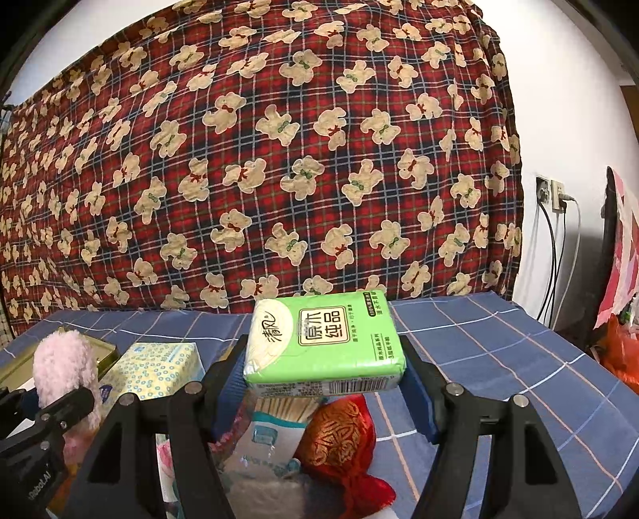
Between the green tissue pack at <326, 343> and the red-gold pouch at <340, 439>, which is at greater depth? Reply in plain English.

I'd go with the red-gold pouch.

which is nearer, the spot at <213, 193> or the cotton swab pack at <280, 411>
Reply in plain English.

The closer one is the cotton swab pack at <280, 411>.

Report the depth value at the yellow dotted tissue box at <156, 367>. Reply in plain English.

I'd say 18.0 centimetres.

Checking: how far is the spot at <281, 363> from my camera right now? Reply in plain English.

Maybe 9.3 centimetres.

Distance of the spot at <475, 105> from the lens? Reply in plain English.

The camera is 36.7 centimetres from the spot at <475, 105>.

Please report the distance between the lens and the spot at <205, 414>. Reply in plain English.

Depth: 6.4 centimetres.

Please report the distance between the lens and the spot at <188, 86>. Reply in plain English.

The depth is 29.6 centimetres.

